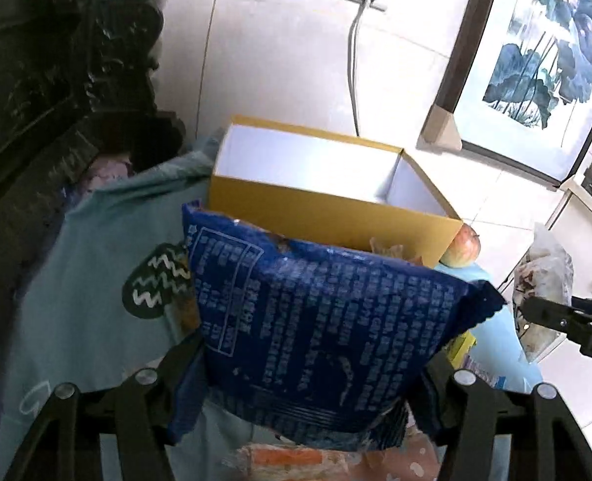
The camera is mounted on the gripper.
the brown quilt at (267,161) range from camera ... no brown quilt in view
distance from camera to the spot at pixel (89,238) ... 34.8 cm
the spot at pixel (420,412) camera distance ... 7.2 cm
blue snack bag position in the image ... (320,326)
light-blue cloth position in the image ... (74,272)
